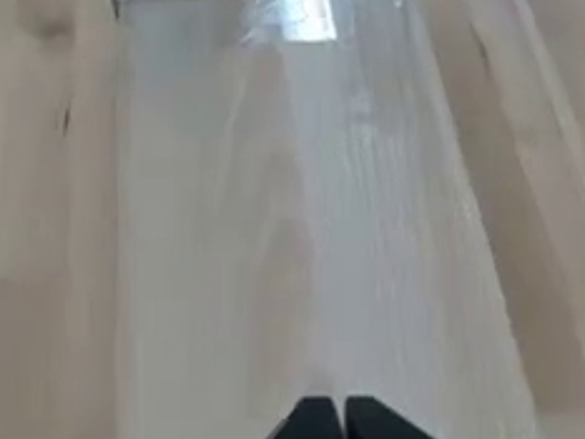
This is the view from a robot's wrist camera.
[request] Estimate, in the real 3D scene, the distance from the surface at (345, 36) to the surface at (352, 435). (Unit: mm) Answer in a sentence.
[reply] The surface at (345, 36) and the surface at (352, 435) are 460mm apart.
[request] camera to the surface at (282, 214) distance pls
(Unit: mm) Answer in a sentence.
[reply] The camera sees the surface at (282, 214) at a depth of 448mm.
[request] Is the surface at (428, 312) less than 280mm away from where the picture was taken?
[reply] no
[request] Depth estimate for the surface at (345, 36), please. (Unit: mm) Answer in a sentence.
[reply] The surface at (345, 36) sits 534mm from the camera.
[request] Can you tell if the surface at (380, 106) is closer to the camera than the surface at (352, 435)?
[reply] no
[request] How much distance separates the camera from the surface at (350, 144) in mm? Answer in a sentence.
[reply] The surface at (350, 144) is at a depth of 479mm.
